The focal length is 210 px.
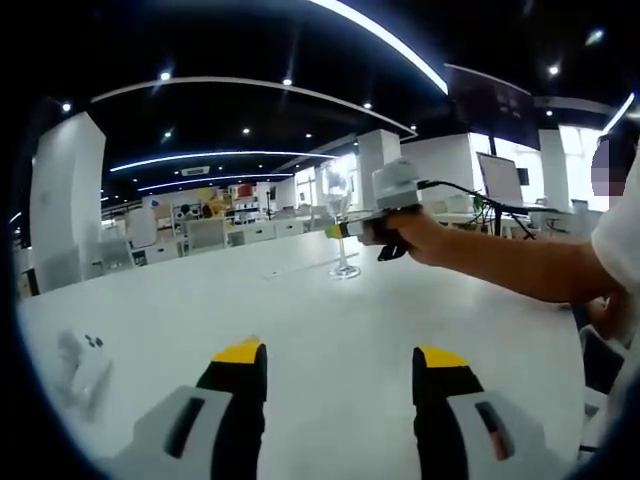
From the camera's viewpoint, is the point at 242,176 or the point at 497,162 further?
the point at 242,176

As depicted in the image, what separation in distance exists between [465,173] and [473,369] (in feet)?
15.793

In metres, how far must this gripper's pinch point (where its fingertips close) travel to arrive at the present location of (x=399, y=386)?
0.111

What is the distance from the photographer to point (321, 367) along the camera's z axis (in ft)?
0.668

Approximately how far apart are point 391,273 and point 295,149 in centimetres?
533.4

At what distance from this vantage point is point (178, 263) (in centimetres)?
76.2

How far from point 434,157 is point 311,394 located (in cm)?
522.3

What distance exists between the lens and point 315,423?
129mm

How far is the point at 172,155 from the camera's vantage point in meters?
3.453

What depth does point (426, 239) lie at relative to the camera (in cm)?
30.2

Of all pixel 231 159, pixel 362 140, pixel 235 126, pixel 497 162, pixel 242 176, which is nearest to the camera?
pixel 497 162

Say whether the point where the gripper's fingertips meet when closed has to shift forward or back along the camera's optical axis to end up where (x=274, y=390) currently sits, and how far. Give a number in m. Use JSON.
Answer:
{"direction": "forward", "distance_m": 0.044}

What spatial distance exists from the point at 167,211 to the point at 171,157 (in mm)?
2405

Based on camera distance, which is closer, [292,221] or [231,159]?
[292,221]

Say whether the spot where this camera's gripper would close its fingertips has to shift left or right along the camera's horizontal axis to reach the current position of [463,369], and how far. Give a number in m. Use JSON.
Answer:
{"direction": "right", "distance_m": 0.063}

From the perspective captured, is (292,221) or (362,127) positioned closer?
(292,221)

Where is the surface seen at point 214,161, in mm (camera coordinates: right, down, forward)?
(-3202, -2284, 4716)

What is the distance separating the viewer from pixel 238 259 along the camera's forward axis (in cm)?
76.9

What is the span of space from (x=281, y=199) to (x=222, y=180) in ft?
6.649

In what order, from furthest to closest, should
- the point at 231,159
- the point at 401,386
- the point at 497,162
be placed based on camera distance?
the point at 231,159
the point at 497,162
the point at 401,386

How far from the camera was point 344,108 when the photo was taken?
10.960ft

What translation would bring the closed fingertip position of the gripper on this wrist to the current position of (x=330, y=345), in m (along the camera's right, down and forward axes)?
(-0.002, 0.072, 0.119)

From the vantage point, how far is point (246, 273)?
0.582 metres

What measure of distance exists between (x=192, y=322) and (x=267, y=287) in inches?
7.65

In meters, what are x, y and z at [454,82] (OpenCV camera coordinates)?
(1.907, -2.597, 2.184)

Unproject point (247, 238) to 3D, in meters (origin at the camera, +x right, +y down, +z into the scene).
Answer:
(-1.050, -0.100, 2.434)

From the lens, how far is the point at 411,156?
15.450ft
